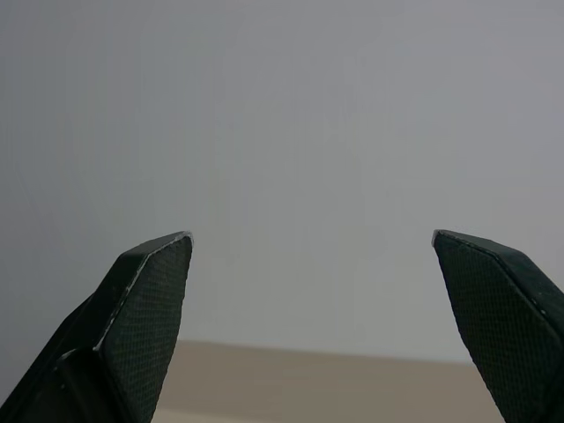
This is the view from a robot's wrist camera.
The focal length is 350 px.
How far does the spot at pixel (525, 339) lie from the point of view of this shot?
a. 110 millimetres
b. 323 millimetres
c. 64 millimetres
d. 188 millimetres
c
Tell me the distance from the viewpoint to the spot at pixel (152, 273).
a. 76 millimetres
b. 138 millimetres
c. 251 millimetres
a
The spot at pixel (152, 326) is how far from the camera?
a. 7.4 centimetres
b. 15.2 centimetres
a
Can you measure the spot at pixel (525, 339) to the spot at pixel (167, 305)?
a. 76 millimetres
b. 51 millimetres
a
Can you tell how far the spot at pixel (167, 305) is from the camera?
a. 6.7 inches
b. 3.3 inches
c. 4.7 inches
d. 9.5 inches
b
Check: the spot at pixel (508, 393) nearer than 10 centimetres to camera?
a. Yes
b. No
a
